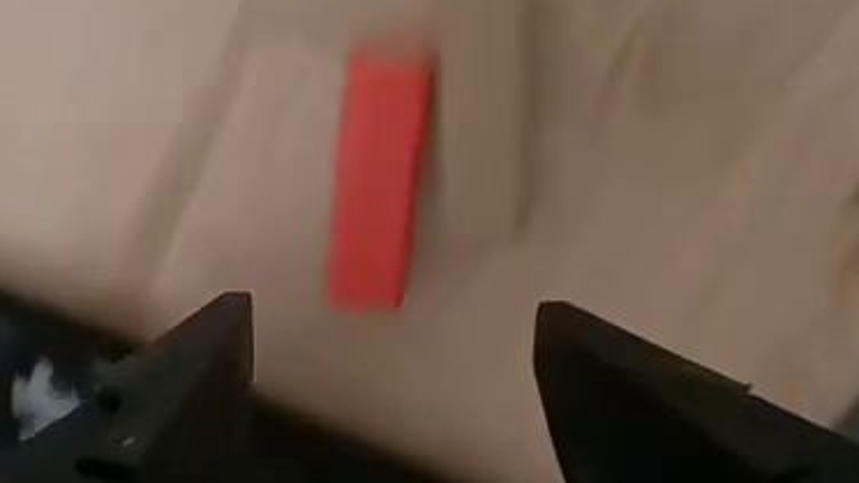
| claw tip to the red block distance (cm) | 10.1 |
